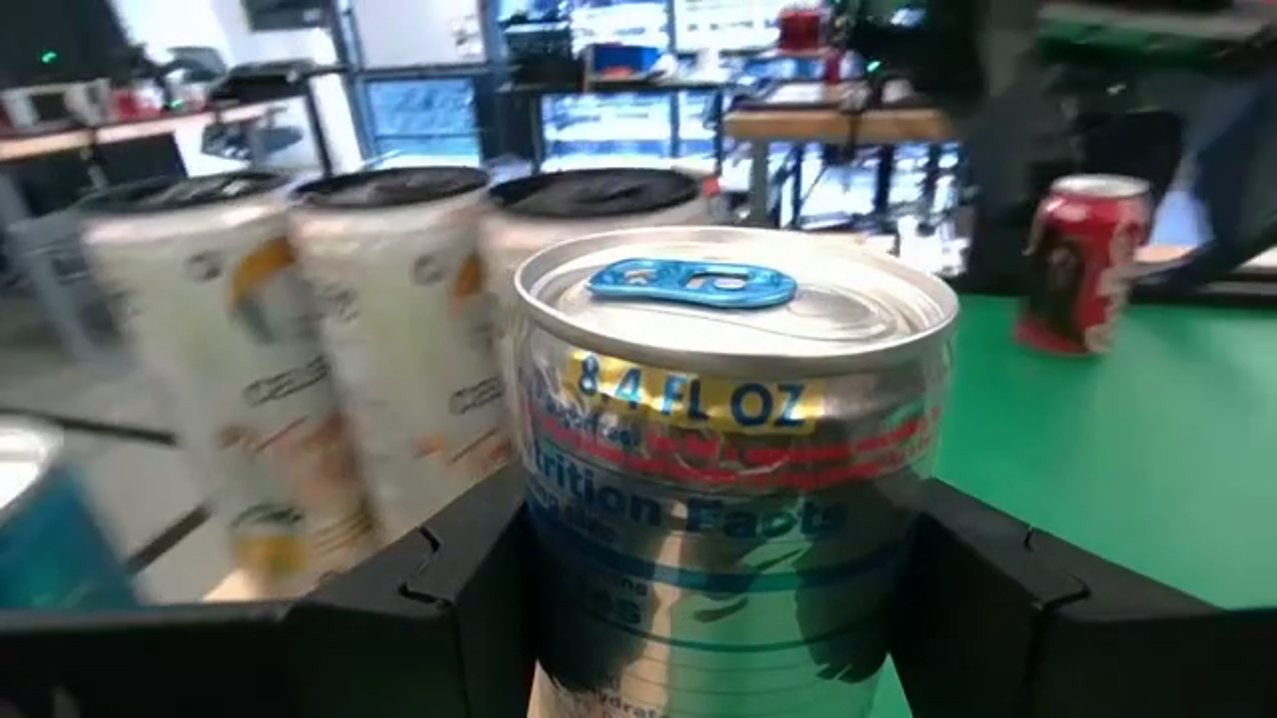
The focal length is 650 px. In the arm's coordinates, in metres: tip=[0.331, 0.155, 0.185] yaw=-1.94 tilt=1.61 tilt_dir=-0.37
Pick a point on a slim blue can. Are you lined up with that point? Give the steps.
Slim blue can: pixel (64, 571)
Where the gripper would land if lowered straight down: (703, 479)
Gap right in the picture ≈ -0.096 m
Gap up in the picture ≈ -0.018 m
Picture right, in the arm's axes = (cos(yaw), sin(yaw)) = (cos(-1.94), sin(-1.94)) = (-0.361, -0.933)
Picture up, in the arm's axes = (-sin(yaw), cos(yaw)) = (0.933, -0.361)
Move = gap right × picture right + gap up × picture up = -0.096 × (-0.361, -0.933) + (-0.018) × (0.933, -0.361) = (0.018, 0.096) m
Target = tip + move = (0.331, 0.155) + (0.018, 0.096) = (0.349, 0.251) m
Length of the move = √(0.018² + 0.096²) = 0.098 m
Lined up (within 0.02 m)? 0.098 ≥ 0.02, so no
